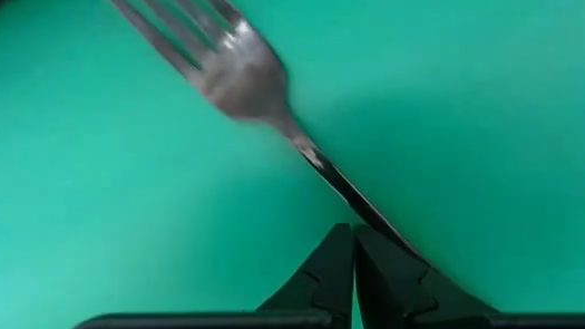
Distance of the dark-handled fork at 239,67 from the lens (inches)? 4.2 inches, roughly.
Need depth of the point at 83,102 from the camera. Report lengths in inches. I'd estimate 4.6 inches.
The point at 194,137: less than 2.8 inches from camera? Nope.
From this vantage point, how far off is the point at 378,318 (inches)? Somewhere near 3.0 inches.
